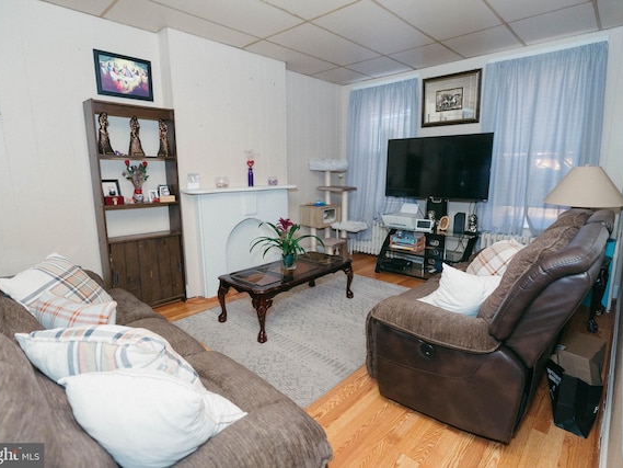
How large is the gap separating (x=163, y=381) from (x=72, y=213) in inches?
110

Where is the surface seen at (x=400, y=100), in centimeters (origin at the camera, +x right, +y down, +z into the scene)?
(116, -174, 441)

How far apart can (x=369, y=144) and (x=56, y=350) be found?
175 inches

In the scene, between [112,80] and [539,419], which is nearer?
[539,419]

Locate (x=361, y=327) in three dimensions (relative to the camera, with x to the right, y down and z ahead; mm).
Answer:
(424, 778, 2827)

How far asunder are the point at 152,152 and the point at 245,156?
98 centimetres

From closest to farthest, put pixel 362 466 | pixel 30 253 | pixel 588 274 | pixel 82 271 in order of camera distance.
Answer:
pixel 588 274 → pixel 362 466 → pixel 82 271 → pixel 30 253

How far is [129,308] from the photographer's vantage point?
207 centimetres

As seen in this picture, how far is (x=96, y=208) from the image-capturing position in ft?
9.92

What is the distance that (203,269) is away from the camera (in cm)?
349

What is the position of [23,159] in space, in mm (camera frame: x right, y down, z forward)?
(-2229, -577, 2681)

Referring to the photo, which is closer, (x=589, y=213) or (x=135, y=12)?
(x=589, y=213)

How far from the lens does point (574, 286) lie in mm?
1205

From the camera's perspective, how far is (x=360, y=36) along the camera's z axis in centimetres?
325

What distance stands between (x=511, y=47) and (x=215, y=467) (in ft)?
14.2

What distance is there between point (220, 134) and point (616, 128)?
3.83 m

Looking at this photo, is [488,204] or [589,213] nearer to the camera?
[589,213]

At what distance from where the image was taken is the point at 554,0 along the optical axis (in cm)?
252

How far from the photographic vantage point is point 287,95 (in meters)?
4.43

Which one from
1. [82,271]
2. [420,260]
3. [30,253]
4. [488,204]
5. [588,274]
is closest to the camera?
[588,274]

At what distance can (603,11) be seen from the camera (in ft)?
8.78

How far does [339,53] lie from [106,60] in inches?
88.8

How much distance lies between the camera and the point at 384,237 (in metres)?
4.84
